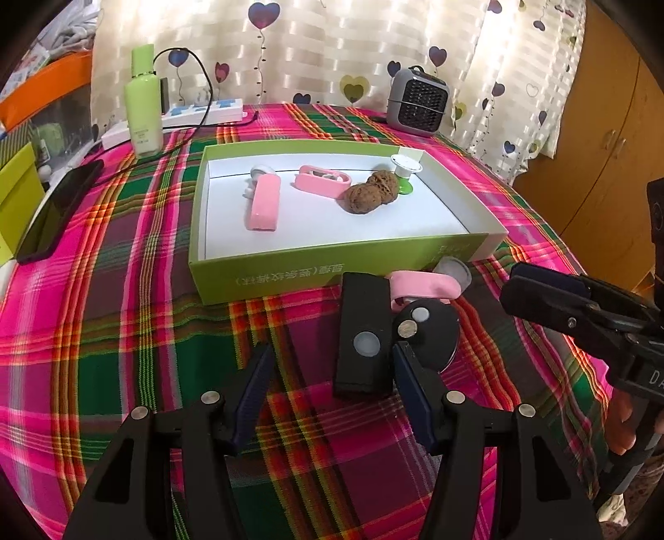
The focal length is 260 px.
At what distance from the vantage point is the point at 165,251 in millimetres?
151

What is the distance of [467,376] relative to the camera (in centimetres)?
13.3

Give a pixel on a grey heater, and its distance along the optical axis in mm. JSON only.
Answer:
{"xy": [417, 101], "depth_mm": 363}

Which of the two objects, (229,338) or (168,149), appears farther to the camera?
(168,149)

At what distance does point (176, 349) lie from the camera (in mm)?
114

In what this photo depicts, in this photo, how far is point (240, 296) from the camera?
136 millimetres

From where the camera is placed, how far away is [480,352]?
0.145m

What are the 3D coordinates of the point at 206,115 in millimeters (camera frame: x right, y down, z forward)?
(-185, -246, 284)

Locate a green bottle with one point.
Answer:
(143,104)

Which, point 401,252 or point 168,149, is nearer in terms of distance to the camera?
point 401,252

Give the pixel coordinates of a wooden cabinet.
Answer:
(601, 145)

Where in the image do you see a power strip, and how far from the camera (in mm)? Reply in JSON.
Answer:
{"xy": [199, 114], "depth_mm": 291}

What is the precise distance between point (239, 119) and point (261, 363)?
391 millimetres

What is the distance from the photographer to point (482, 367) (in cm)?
13.8

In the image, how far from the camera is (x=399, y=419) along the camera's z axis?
0.371 feet

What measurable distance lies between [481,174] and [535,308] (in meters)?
0.387

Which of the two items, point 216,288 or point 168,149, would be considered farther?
point 168,149

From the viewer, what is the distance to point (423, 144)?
0.398 metres

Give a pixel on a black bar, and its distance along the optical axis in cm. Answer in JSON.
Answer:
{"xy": [363, 332], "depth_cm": 12.0}

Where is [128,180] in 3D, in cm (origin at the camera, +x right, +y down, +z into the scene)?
(-22.3, -11.2, 19.8)

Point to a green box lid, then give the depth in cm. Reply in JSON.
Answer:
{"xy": [332, 270], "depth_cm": 14.4}

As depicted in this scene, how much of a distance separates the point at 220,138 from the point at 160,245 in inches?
7.98

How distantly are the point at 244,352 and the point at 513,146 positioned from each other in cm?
104.4
